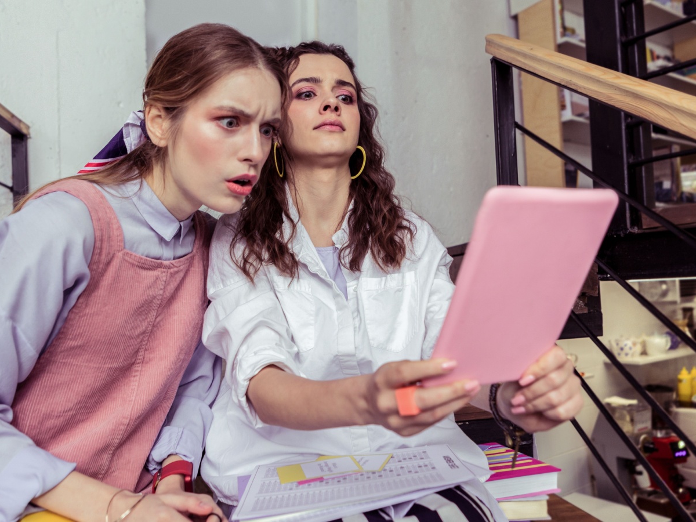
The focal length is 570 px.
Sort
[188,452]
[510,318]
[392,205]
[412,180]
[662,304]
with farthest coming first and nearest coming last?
1. [662,304]
2. [412,180]
3. [392,205]
4. [188,452]
5. [510,318]

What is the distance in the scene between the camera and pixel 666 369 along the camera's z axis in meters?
4.24

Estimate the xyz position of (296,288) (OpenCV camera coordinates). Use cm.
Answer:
(-11, 6, 121)

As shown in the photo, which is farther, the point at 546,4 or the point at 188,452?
the point at 546,4

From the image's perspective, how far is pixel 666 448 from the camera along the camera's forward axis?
3.56m

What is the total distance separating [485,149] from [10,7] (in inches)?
84.6

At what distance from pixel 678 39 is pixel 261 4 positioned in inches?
139

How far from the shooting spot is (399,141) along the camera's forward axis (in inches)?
101

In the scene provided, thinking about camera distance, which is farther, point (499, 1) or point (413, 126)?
point (499, 1)

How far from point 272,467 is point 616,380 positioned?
355 centimetres

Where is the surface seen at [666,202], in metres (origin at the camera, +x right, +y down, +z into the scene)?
(2.30, -0.42, 4.12)

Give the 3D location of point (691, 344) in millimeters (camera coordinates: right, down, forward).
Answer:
(609, 148, 1011)

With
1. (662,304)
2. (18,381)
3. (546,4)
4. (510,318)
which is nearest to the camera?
(510,318)

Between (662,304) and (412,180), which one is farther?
(662,304)

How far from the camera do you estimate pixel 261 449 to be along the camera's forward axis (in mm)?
1099

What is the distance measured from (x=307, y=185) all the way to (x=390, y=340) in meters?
0.42

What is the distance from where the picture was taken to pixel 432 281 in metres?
1.28

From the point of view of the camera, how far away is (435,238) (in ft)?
4.53

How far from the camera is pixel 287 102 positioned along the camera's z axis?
52.0 inches

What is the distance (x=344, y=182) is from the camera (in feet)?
4.58

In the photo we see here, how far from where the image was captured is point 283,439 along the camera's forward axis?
1.11 m

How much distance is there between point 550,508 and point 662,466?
2955mm

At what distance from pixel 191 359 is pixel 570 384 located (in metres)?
0.84
